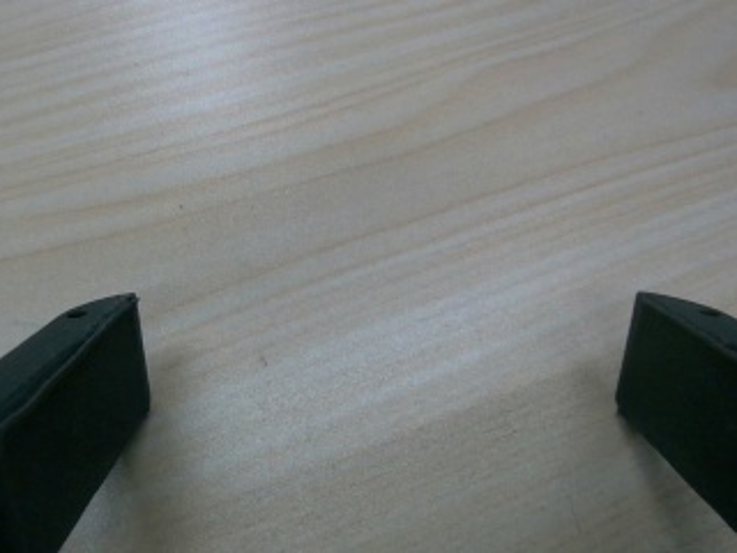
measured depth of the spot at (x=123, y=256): 111 millimeters
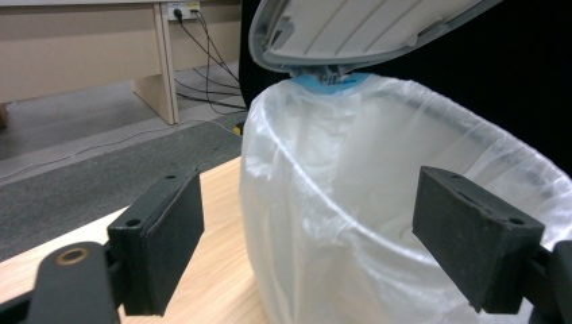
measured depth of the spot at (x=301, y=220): 155 millimeters
